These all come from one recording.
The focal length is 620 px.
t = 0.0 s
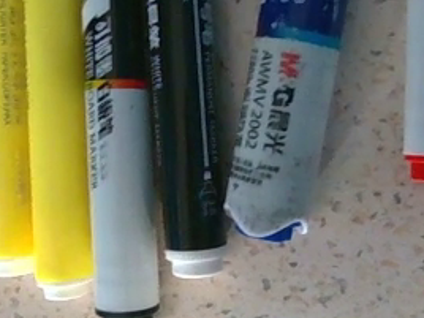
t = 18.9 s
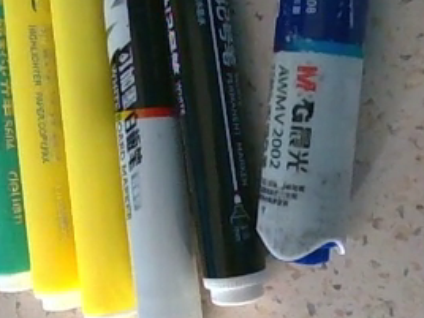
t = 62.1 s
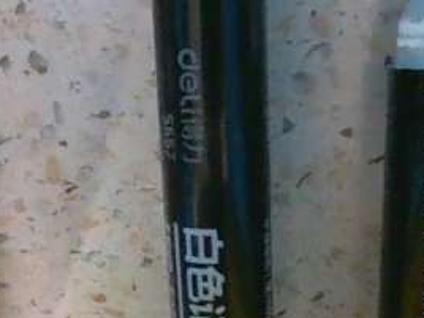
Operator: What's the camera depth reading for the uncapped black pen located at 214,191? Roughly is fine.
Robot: Looks like 78 mm.
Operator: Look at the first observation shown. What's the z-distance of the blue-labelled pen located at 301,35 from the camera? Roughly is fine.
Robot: I'd say 131 mm.
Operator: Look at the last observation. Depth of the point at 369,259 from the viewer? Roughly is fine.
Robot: Its depth is about 96 mm.
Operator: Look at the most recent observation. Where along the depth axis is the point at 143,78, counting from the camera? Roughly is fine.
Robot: Approximately 91 mm.
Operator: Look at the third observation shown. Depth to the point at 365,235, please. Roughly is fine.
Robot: 95 mm.
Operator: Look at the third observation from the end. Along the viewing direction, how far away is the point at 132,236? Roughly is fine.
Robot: It's roughly 154 mm from the lens.
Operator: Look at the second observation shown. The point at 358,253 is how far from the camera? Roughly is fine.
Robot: Roughly 141 mm from the viewpoint.
